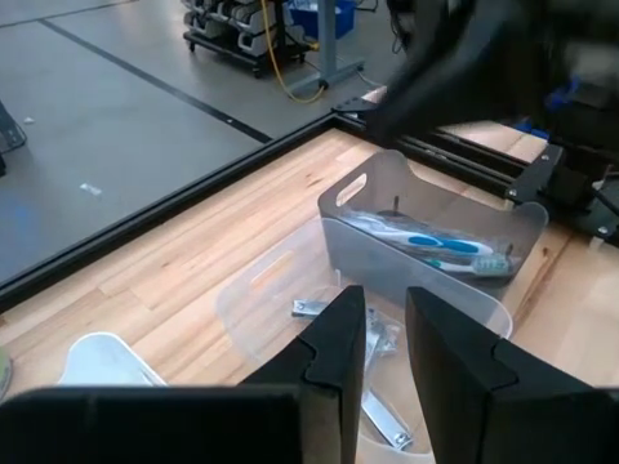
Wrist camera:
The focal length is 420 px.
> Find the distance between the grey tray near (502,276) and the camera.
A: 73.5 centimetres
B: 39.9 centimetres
B
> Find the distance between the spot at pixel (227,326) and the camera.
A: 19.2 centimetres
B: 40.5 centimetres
B
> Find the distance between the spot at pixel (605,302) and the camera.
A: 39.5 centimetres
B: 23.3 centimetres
A
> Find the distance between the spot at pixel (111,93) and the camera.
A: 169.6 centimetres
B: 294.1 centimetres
B
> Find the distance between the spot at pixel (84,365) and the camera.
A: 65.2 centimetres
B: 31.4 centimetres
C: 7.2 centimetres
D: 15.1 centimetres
B
